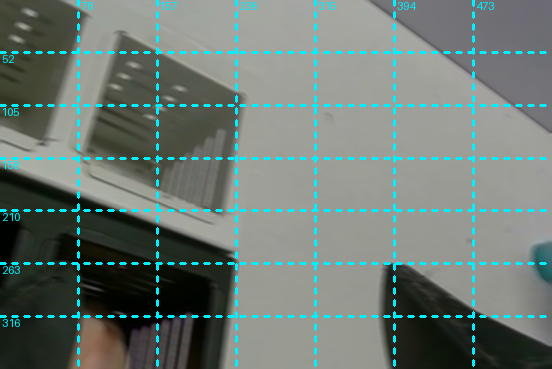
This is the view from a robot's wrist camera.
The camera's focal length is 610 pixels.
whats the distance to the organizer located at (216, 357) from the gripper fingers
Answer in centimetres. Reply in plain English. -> From the fingertips, the distance to the organizer located at (216, 357) comes to 13.8 cm.
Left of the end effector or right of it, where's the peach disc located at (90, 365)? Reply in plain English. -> Aligning the TCP with the peach disc located at (90, 365) requires a shift to the left.
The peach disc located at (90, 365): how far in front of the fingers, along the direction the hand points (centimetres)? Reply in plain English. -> Counting only the direction the gripper points, the peach disc located at (90, 365) is ahead of the jaw tips by 4.9 cm.
